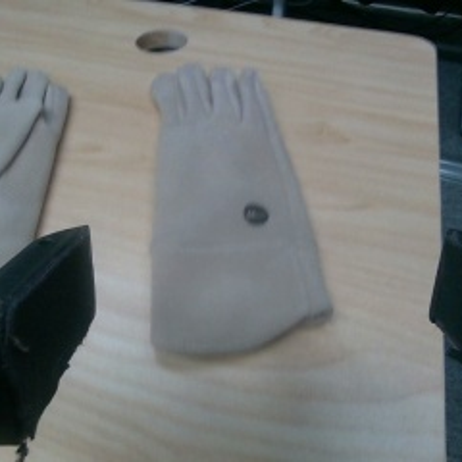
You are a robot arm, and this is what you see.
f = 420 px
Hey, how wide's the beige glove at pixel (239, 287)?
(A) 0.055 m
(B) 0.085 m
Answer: (B)
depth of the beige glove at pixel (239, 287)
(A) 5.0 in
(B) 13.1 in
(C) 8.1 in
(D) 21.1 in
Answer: (C)
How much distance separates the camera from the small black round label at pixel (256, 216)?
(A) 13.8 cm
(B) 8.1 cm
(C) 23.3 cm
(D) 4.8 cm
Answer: (C)
